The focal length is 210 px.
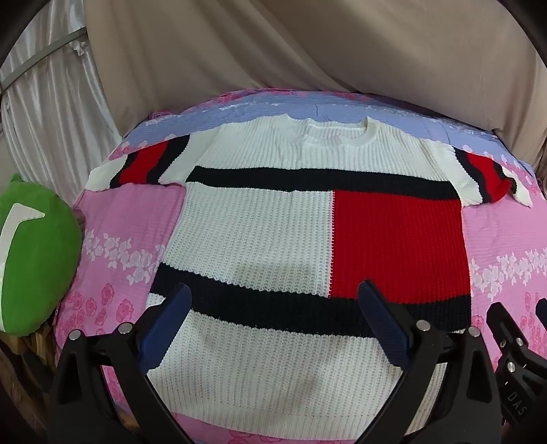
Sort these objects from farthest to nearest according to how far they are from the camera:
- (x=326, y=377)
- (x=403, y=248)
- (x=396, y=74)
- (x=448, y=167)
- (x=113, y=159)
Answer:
(x=113, y=159) → (x=396, y=74) → (x=448, y=167) → (x=403, y=248) → (x=326, y=377)

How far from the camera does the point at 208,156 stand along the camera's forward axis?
0.375 m

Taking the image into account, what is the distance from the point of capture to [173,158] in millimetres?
396

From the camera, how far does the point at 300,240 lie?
0.264 meters

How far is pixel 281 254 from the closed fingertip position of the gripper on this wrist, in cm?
12.9

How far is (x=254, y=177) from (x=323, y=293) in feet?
0.676

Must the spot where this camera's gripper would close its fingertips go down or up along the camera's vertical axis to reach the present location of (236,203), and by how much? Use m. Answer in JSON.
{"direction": "up", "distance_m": 0.062}

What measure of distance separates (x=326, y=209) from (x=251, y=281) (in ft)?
0.454

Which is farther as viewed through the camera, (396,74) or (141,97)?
(141,97)

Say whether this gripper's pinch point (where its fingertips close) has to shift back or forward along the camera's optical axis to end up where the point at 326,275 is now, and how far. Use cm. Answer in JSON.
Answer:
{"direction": "forward", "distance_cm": 10.5}

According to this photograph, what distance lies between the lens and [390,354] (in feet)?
0.219

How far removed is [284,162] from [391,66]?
1.266 feet

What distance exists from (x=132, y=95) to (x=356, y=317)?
789mm

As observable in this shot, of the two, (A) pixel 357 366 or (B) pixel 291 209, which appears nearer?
(A) pixel 357 366

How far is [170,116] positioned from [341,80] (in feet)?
1.730

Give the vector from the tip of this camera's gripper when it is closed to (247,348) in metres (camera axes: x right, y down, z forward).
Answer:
(-0.027, 0.103, 0.068)

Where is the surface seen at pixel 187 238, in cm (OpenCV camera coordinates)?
(-12.4, 2.4, 28.6)

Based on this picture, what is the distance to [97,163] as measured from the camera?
477 millimetres

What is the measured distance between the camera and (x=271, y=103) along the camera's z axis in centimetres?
48.5

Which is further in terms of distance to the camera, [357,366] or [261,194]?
[261,194]

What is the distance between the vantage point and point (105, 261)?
281 mm

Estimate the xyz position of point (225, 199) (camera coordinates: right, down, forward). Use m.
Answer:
(-0.073, -0.034, 0.316)

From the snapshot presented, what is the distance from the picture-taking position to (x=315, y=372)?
17.6cm

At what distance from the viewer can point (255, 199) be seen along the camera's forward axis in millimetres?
311

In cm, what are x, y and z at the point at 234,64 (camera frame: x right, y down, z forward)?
(-11.3, -46.7, 48.7)

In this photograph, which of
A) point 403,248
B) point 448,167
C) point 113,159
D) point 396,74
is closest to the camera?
point 403,248

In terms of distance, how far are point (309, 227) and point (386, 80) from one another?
468mm
